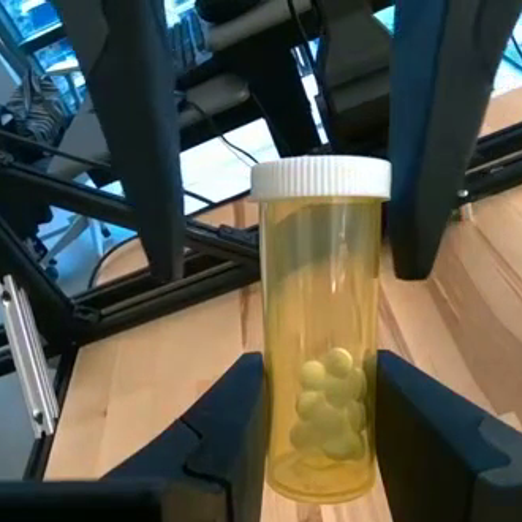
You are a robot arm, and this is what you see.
The yellow bottle is approximately 2.1 cm in width.
Measured end to end, the yellow bottle is approximately 6.3 cm.
From where the picture was taken, the yellow bottle is about 8.9 cm away.
